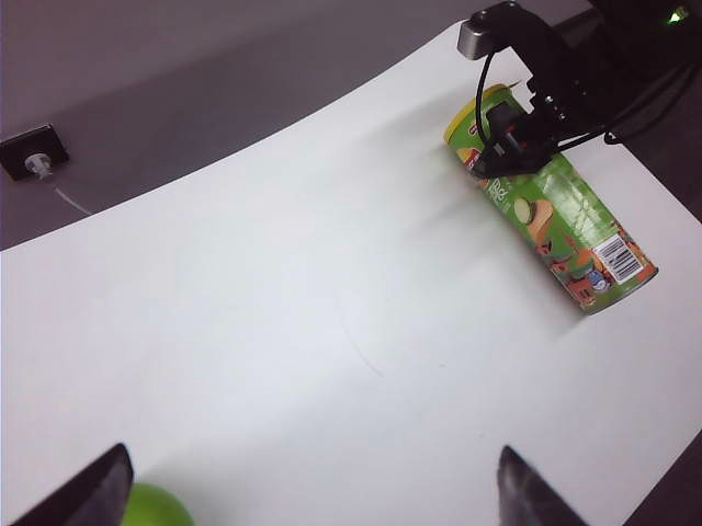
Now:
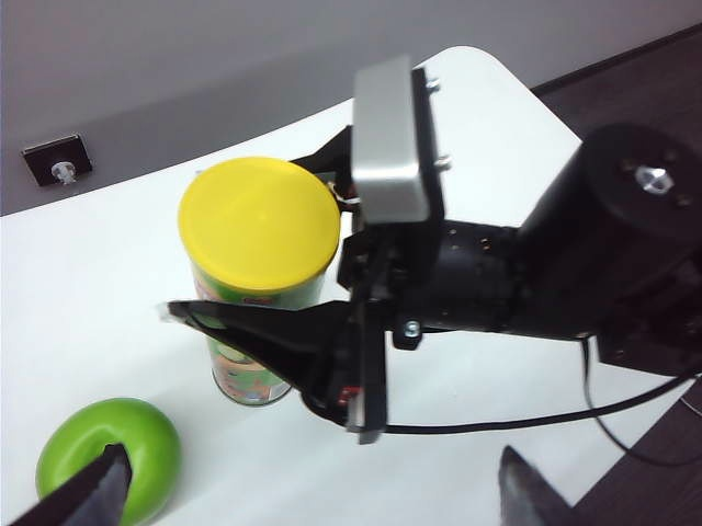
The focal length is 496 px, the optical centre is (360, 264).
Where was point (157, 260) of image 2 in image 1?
[151, 303]
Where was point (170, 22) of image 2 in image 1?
out of view
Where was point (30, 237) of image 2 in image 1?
[7, 285]
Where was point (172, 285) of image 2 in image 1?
[171, 332]
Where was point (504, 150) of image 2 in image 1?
hidden
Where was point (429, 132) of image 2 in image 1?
moved
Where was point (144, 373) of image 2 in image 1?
[147, 437]
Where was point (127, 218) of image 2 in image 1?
[114, 255]
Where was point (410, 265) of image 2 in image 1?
moved
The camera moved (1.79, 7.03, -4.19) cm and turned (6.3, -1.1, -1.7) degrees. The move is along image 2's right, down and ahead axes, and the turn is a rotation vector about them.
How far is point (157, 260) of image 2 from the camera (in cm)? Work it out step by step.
Match in image 1: (151, 303)
Lens distortion: small
With the camera's turn undone = (151, 303) rotated by (-6.3, 1.1, 1.7) degrees = (157, 352)
Shift in y = 352 − 260 = 92 px
Pixels from centre = 352 − 264 = 88 px
Depth = (focal length × move down − pixels from centre × move ahead) / shift = (496 × 7.03 − 88 × (-4.19)) / 92 = (3486.88 − (-368.72)) / 92 = 3855.6 / 92 = 41.9 cm
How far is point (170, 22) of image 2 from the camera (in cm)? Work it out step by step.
Match in image 1: out of view, so can't triangulate
Depth ≈ 72.5 cm
